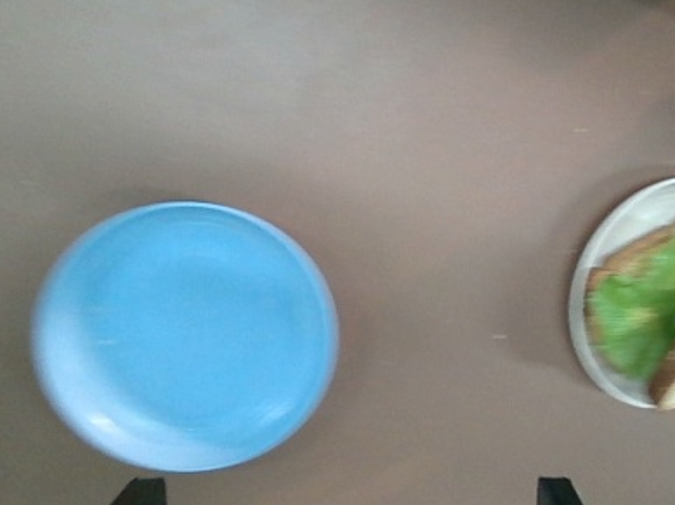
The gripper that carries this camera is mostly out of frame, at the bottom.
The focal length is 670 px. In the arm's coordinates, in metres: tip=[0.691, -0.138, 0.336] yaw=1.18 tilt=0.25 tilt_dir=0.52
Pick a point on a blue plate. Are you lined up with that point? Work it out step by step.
Blue plate: pixel (184, 335)
Where the gripper would land: (287, 218)
Error right in the image ~ -0.078 m
Error up in the image ~ -0.080 m
Image right, in the arm's axes = (cos(yaw), sin(yaw)) = (cos(1.18), sin(1.18)) = (0.381, 0.925)
Image up, in the arm's axes = (-sin(yaw), cos(yaw)) = (-0.925, 0.381)
Move = error right * image right + error up * image up = -0.078 * (0.381, 0.925) + (-0.080) * (-0.925, 0.381) = (0.044, -0.103) m
New position = tip + move = (0.691, -0.138) + (0.044, -0.103) = (0.735, -0.241) m
Length of the move = sqrt(0.044**2 + (-0.103)**2) = 0.112 m
Lined up (within 0.02 m)? 0.112 >= 0.02, so no
